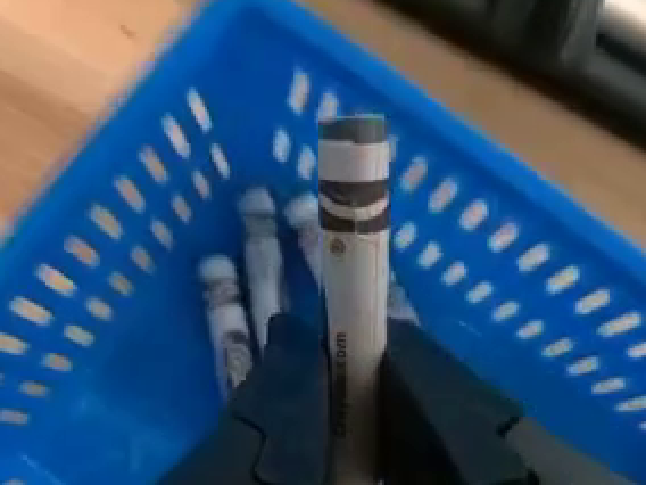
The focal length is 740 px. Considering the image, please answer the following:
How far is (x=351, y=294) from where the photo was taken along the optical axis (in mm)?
92

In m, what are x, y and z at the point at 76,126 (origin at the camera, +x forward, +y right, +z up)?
(0.181, -0.062, 0.029)

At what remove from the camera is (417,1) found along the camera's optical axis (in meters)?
0.189

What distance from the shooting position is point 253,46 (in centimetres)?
13.6

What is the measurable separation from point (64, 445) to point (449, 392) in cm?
11.4

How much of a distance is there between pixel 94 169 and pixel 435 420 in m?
0.075

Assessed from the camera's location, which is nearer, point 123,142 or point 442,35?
point 123,142

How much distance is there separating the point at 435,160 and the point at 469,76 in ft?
0.213

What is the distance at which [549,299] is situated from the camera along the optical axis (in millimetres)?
155

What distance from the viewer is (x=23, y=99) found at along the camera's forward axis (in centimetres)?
18.1

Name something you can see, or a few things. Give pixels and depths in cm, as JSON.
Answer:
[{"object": "blue basket", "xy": [80, 365], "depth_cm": 16.2}, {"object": "grey-blue crayon", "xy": [349, 272], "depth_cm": 9.1}]

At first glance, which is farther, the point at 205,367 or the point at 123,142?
the point at 205,367

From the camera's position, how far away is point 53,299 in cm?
13.5

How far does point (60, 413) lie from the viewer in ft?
0.531

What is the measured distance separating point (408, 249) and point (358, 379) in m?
0.086

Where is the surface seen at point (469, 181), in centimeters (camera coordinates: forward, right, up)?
(13.9, 2.7, 1.2)

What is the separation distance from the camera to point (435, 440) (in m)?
0.071

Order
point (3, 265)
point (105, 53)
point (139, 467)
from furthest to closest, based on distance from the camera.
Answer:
point (105, 53), point (139, 467), point (3, 265)
